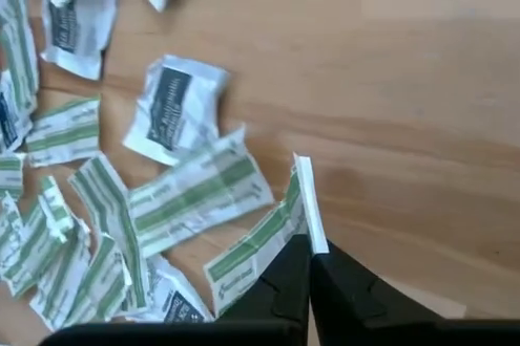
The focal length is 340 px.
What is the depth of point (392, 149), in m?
0.114
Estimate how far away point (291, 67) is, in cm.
13.0
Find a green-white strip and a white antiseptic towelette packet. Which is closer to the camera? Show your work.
Green-white strip: pixel (99, 187), depth ≈ 18.7 cm
White antiseptic towelette packet: pixel (213, 188), depth ≈ 14.9 cm
Compare the depths: 14.9 < 18.7
Closer: white antiseptic towelette packet
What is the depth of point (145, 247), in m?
0.172
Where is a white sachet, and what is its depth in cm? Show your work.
Location: (173, 127)
Edges: (162, 163), (197, 61)
Size in the image = √((197 − 162)² + (163 − 61)²) = 108 px
Real size ≈ 5.0 cm
Distance from the camera = focal length × real size ÷ size in the image = 340 × 5.0 ÷ 108 = 15.7 cm
